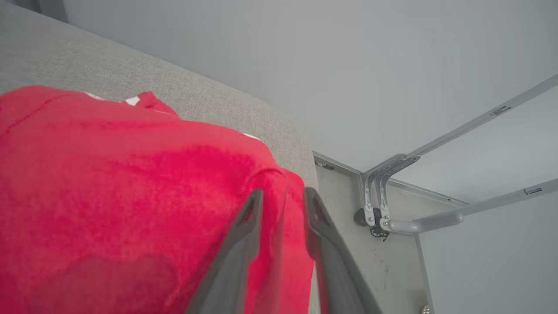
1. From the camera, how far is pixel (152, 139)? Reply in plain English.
Approximately 5.3 inches.
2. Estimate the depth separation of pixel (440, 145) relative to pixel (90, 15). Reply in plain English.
About 11.3 inches further away.
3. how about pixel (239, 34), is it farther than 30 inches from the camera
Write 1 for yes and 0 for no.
0
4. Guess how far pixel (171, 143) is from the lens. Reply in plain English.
It's about 5.4 inches away.
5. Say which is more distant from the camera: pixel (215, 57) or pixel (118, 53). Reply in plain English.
Pixel (215, 57), I'd say.
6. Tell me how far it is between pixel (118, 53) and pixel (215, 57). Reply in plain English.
My estimate is 12.6 inches.
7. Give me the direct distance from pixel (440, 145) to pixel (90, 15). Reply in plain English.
Roughly 40.1 inches.
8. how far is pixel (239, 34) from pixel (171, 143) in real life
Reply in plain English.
Estimated: 17.0 inches.
